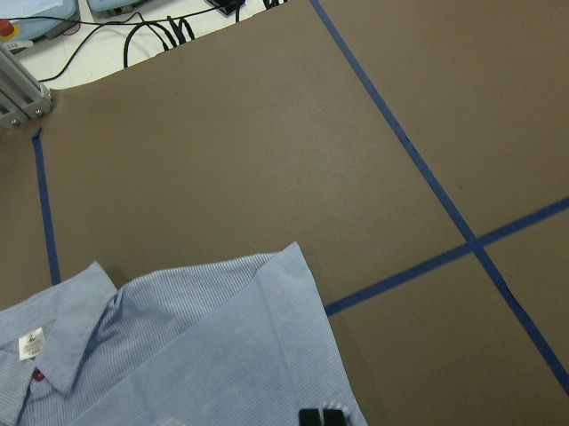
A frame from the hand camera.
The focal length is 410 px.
Q: Depth reading at the surface at column 166, row 185, in inches? Return JSON.
A: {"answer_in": 18.1}
Q: am i right that the surface at column 161, row 286 is further from camera than the surface at column 229, row 409
Return JSON.
A: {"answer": true}
Q: Estimate how far from the lens the surface at column 514, row 368 is. Answer in inches. Return JSON.
A: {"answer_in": 13.1}
Q: Which is the far one, the surface at column 324, row 216 or the surface at column 195, row 382? Return JSON.
A: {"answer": "surface at column 324, row 216"}
Q: Give the depth of the surface at column 466, row 387 relative to the camera. Answer in inches. Return JSON.
A: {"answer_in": 13.1}
